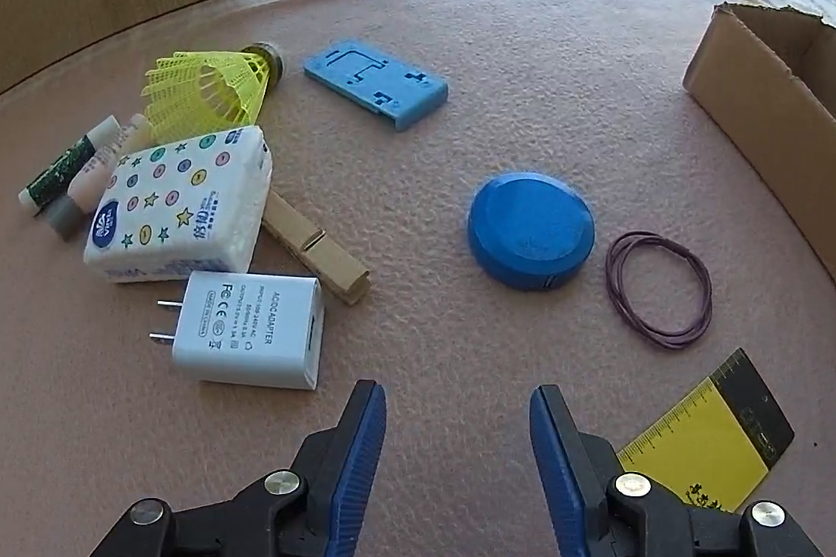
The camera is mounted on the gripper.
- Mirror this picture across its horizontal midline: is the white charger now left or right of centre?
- left
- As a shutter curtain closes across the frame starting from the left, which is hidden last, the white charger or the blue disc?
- the blue disc
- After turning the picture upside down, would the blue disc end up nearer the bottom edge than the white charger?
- yes
